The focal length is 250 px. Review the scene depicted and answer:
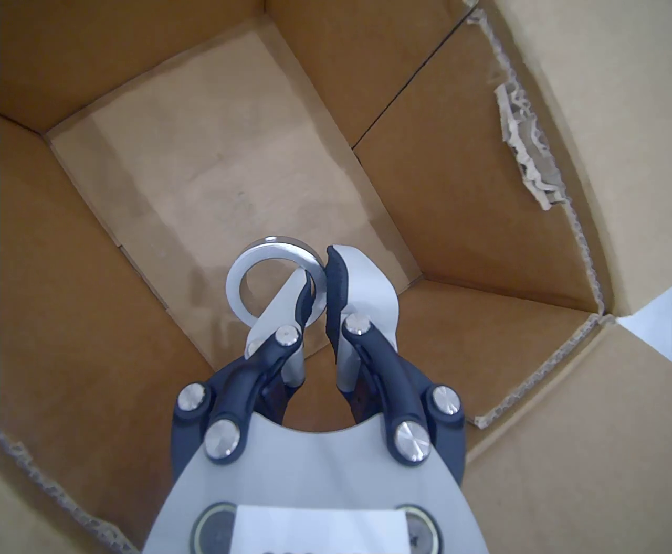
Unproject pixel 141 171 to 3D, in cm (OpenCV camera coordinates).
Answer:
(-15.5, -7.7, 20.0)

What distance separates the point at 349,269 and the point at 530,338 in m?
0.106

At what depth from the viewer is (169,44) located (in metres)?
0.184

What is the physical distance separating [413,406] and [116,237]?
247 mm

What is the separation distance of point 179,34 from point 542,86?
0.247 m

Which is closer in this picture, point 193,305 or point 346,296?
point 346,296

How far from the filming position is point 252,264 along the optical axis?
121mm

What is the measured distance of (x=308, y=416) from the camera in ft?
0.567

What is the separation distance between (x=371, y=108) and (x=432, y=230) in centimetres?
10.1

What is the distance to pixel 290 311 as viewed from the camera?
0.099 m

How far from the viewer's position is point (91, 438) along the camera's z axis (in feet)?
0.318

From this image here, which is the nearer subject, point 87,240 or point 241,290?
point 241,290

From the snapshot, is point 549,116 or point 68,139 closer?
point 549,116

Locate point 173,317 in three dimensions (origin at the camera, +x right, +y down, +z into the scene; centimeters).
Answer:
(-13.6, 4.6, 21.4)

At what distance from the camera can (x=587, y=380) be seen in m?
0.101

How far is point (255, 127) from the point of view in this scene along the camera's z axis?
21.5cm

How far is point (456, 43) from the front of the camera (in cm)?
10.1

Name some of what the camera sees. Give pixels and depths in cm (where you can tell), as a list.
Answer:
- bolts (412,441): 5.5 cm
- metal ring (234,283)
